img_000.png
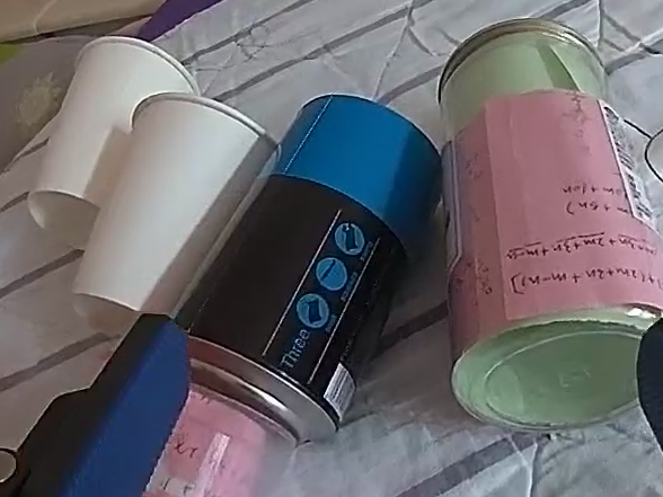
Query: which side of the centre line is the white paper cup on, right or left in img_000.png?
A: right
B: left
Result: B
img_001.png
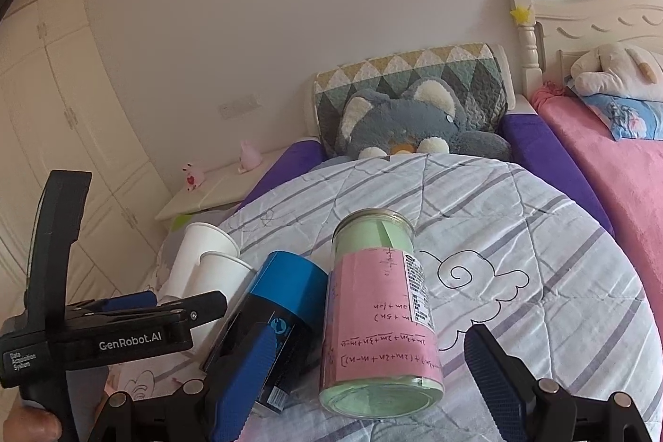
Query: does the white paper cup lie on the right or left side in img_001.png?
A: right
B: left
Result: B
